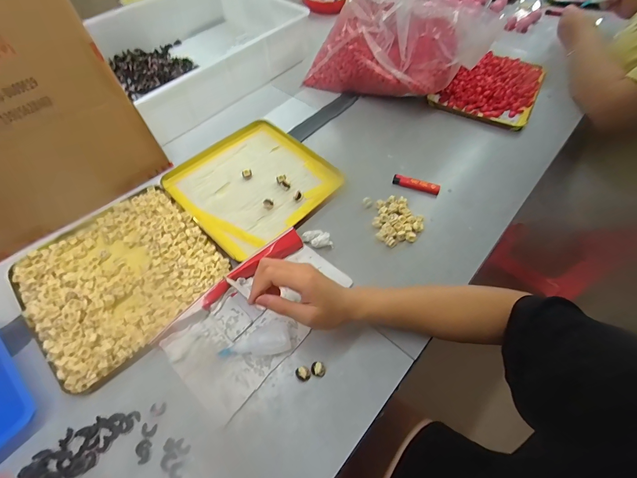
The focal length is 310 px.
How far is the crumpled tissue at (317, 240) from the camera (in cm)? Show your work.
Edge pixels: (302, 240), (330, 237)
Real size ≈ 4.3 cm
Size in pixels = sqrt((330 - 302)^2 + (240 - 237)^2) = 28 px
Distance from the camera = focal length * real size / size in pixels = 310 * 4.3 / 28 = 47.6 cm
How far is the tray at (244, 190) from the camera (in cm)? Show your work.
Edge pixels: (197, 222), (307, 146)
Real size ≈ 23.6 cm
Size in pixels = sqrt((307 - 197)^2 + (222 - 146)^2) = 134 px
Distance from the camera = focal length * real size / size in pixels = 310 * 23.6 / 134 = 54.6 cm
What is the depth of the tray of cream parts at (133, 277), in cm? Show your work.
Edge pixels: (36, 337), (196, 223)
Real size ≈ 27.9 cm
Size in pixels = sqrt((196 - 36)^2 + (337 - 223)^2) = 196 px
Distance from the camera = focal length * real size / size in pixels = 310 * 27.9 / 196 = 44.1 cm
